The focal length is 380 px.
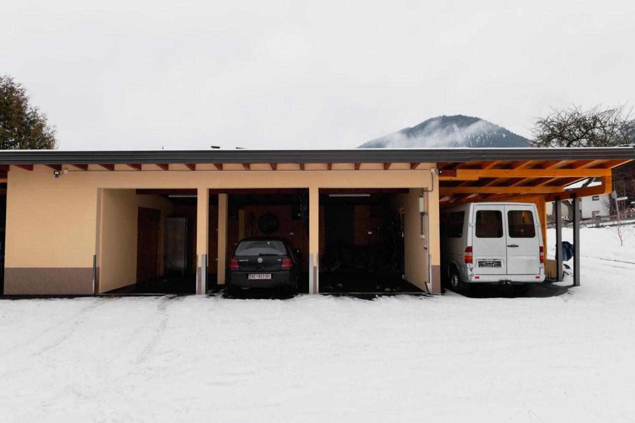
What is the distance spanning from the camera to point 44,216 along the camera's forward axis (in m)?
8.25

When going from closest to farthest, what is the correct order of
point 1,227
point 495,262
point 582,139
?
1. point 495,262
2. point 1,227
3. point 582,139

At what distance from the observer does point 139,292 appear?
8.70 metres

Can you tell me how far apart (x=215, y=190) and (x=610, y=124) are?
87.3 ft

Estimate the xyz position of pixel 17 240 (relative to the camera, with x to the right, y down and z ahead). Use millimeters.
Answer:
(-6497, 629, 8227)

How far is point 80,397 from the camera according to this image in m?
3.28

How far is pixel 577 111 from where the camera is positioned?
84.9ft

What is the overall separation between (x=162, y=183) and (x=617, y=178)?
109ft

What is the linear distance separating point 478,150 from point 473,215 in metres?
1.43

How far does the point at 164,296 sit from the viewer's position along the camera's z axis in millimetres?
8180

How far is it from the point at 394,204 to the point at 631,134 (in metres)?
24.6

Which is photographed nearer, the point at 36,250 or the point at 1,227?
the point at 36,250

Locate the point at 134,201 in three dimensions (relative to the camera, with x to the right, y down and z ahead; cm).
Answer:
(-494, -27, 1023)

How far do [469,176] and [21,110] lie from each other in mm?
26023

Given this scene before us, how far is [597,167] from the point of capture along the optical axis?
338 inches

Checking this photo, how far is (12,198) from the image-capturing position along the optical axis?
825cm

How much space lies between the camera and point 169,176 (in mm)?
8406

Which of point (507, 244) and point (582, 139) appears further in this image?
point (582, 139)

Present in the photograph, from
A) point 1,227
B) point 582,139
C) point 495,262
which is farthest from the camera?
point 582,139

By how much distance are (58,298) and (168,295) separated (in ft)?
7.05

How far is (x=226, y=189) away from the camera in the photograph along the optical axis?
10078 mm

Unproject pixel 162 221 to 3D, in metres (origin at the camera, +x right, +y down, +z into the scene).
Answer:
(-5.00, 0.31, 12.23)

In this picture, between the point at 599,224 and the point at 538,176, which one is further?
the point at 599,224
